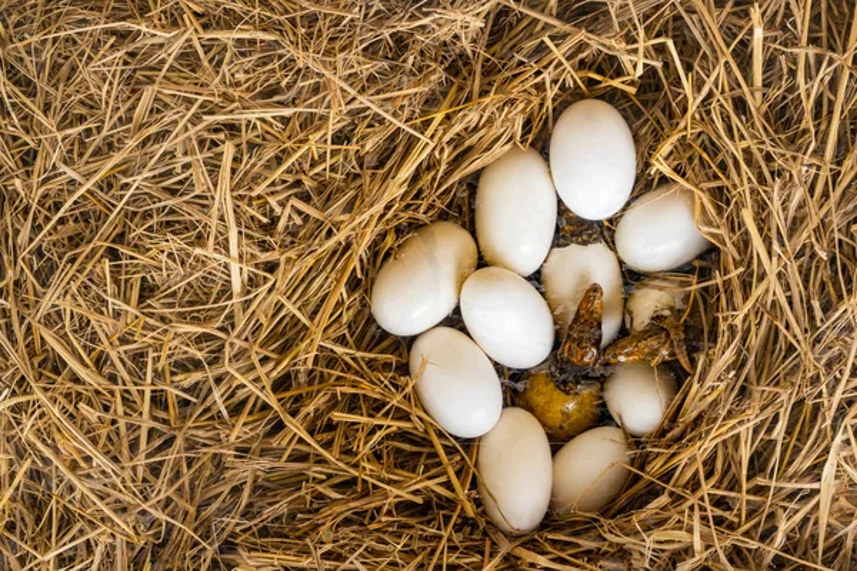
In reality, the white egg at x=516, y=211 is 0.041 m wide.
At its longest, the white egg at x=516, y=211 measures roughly 0.062 m.
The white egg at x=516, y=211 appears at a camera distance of 0.620 m.
